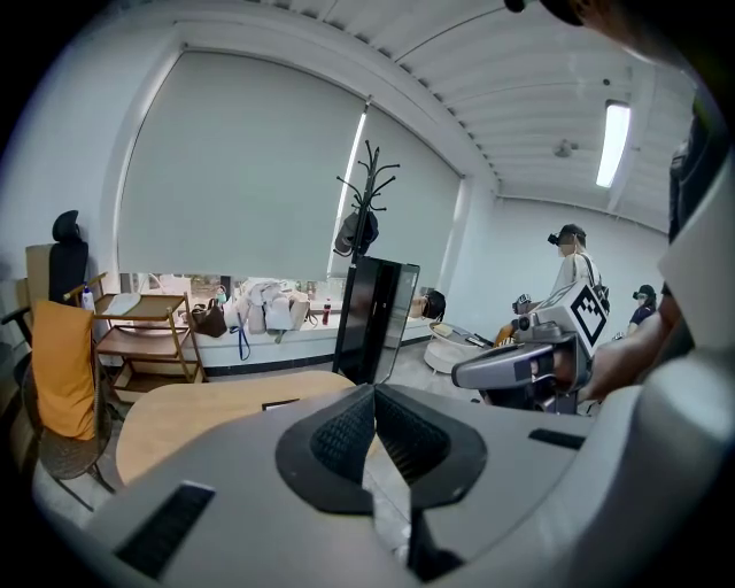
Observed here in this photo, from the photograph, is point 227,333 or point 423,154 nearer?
point 227,333

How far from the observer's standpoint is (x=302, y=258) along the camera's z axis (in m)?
1.36

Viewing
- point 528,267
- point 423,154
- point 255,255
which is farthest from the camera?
point 528,267

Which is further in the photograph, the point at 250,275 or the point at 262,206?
the point at 250,275

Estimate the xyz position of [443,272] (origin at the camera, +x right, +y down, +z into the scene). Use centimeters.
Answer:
(109.3, -34.5, 245.7)

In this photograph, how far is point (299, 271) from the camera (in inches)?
54.06

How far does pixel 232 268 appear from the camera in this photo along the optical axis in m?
1.07

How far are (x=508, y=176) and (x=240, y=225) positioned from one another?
3573mm

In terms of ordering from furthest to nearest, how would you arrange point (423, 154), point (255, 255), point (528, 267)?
point (528, 267) → point (423, 154) → point (255, 255)

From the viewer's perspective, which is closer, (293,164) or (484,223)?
(293,164)

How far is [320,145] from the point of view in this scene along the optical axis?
1.11 meters

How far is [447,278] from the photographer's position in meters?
2.43

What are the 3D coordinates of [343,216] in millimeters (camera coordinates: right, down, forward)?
(-232, -699, 1437)

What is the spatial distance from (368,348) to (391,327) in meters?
0.25

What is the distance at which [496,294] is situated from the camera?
102.90 inches

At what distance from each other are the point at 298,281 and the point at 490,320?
3067 millimetres

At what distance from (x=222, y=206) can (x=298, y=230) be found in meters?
0.59

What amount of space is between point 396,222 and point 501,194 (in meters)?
2.32

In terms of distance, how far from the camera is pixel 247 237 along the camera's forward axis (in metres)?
1.07

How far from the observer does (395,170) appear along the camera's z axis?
1506 mm

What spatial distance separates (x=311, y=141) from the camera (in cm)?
106.0

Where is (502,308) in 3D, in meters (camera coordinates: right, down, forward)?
(2.260, 0.215, 2.554)

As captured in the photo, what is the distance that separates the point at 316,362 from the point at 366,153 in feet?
6.46
